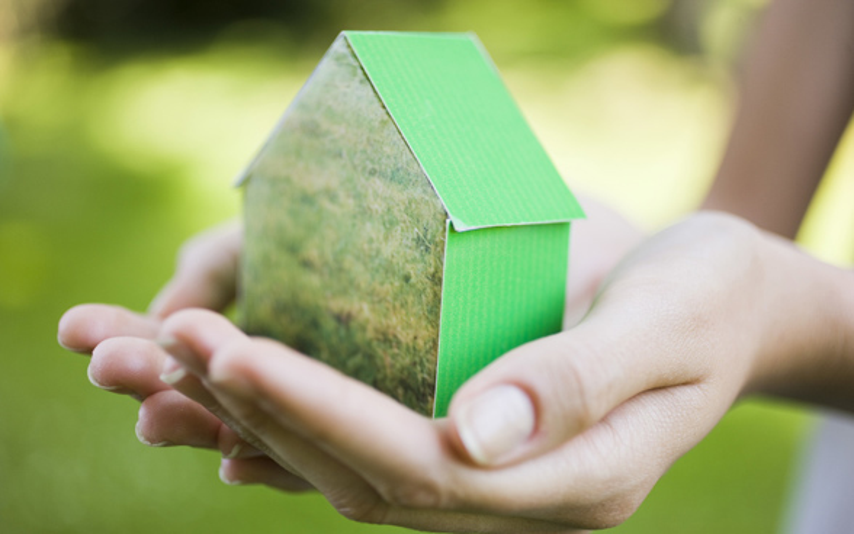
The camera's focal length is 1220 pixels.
> What is the depth value of the green roof @ [464, 128]? Use a full sentence.
The camera is separated from the green roof @ [464, 128] by 312 millimetres.
> Estimate how far from the lens point [461, 228] is. Use a full sentence.
The distance between the camera and point [461, 228] comes out to 290 millimetres.
> Find the depth of point [466, 189]. Use a full sentence.
The scene depth at point [466, 189] is 300 millimetres.
> Looking at this photo, what's the depth of point [548, 311]? Use a full sentence.
The distance from the camera to point [548, 311] is 327 millimetres.
> Where along the depth axis is point [433, 142], counting from the camera? Use a full sentence.
Measured from the camera, point [433, 142] is 303 millimetres away.
> If you measured straight from point [466, 189] to the green roof @ [464, 128] with a ruler, what would you get? Use a full sentence.
Point [466, 189] and the green roof @ [464, 128] are 20 millimetres apart.
